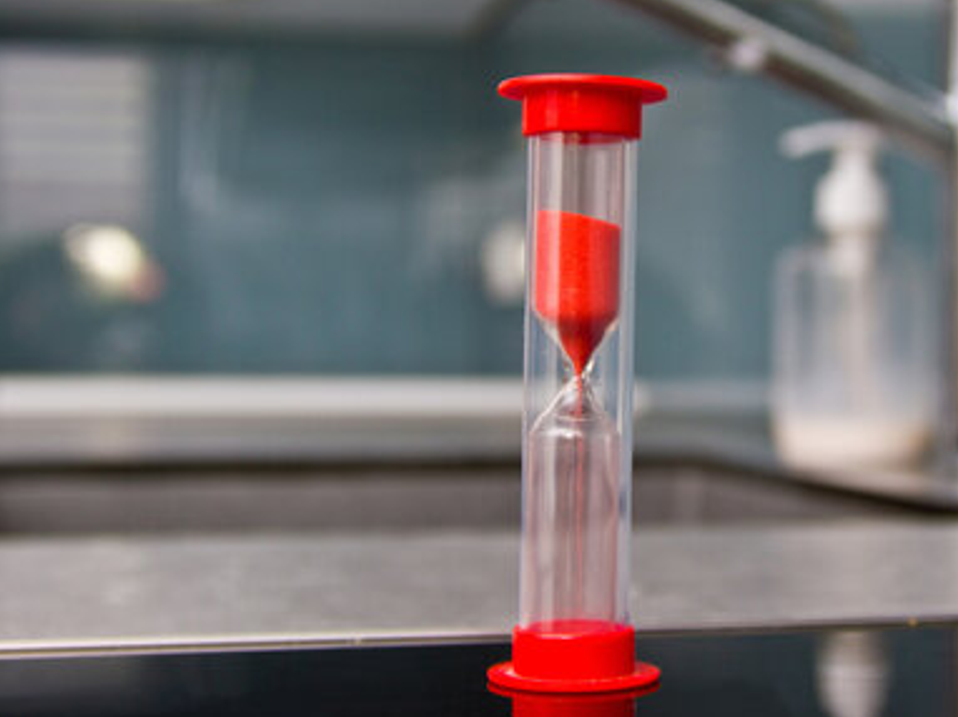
- Tell me how long the hourglass top cap at column 583, row 104 is, end to end.
A) 49 millimetres
B) 25 millimetres
- B
- Camera distance of the hourglass?
A) 693 millimetres
B) 1331 millimetres
C) 361 millimetres
- C
- how long is the red plastic cap at column 573, row 660 actually, not in the image
A) 50 millimetres
B) 25 millimetres
C) 12 millimetres
- B
- If I'm looking through this camera, how far away is the hourglass top cap at column 583, row 104?
A) 351 millimetres
B) 505 millimetres
- A
